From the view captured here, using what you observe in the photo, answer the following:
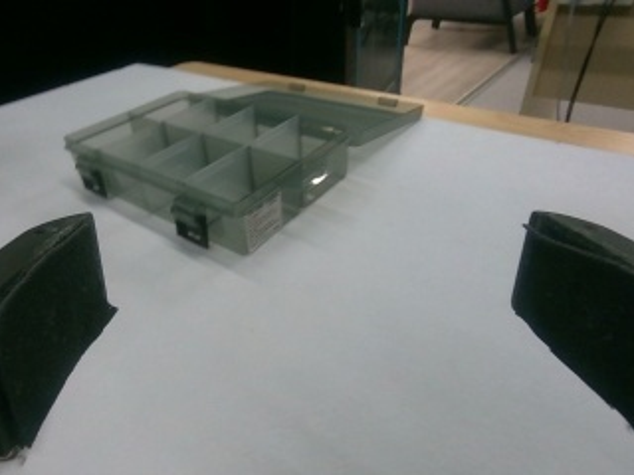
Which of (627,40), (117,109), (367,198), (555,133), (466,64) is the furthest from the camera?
(466,64)

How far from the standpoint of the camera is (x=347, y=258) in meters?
0.270

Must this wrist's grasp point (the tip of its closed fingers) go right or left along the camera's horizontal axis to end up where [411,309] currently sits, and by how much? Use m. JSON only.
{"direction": "right", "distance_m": 0.051}

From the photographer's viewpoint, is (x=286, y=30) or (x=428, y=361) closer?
(x=428, y=361)

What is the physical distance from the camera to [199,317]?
9.12 inches

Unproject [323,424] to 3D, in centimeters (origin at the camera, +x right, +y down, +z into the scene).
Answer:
(0.3, 7.9, 18.3)

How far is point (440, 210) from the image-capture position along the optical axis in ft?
1.017

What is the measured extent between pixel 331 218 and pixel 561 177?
18.0 centimetres

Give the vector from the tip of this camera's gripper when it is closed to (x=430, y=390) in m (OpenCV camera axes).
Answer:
(0.052, 0.062, 0.083)

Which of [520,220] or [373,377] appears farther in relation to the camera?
[520,220]

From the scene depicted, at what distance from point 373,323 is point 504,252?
0.101 meters

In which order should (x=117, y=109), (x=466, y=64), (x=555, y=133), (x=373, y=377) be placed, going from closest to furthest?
(x=373, y=377), (x=555, y=133), (x=117, y=109), (x=466, y=64)

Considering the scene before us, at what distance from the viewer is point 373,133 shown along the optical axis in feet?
1.190

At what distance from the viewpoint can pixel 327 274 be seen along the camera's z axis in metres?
0.259

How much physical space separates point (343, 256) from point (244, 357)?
94 millimetres

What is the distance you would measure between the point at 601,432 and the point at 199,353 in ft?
0.574

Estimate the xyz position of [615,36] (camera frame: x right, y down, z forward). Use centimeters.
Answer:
(79.6, -54.1, 123.0)

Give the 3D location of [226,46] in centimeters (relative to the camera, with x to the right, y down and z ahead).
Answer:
(-22.6, -47.9, 105.8)

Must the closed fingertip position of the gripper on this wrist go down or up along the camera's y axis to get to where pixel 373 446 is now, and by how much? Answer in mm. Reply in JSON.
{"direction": "down", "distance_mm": 78}

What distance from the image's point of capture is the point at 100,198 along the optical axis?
13.23 inches

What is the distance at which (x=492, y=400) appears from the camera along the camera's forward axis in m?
0.191

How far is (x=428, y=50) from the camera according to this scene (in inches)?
124.15

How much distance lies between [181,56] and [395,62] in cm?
132.1

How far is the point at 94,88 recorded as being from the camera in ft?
1.908

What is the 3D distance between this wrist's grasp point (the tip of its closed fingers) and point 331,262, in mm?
156

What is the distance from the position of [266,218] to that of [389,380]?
5.01 inches
